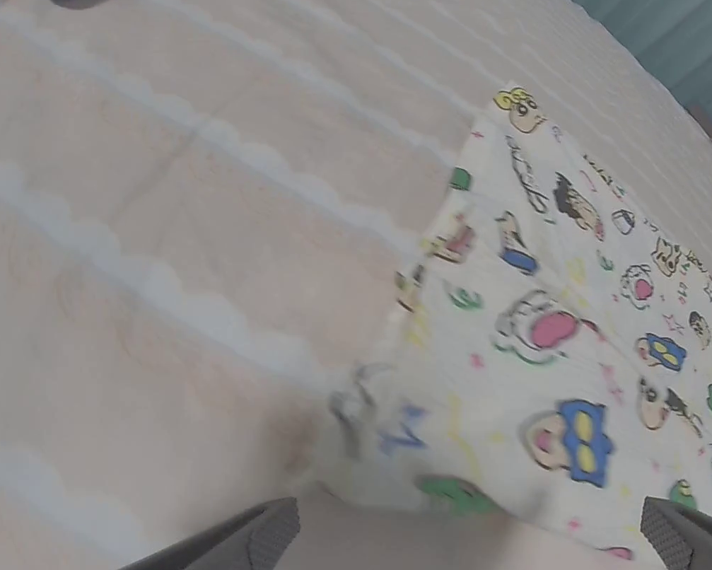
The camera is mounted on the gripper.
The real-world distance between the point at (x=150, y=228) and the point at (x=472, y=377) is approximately 0.142 m.
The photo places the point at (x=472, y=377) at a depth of 0.141 m.
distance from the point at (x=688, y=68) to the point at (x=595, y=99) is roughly 1.261 m
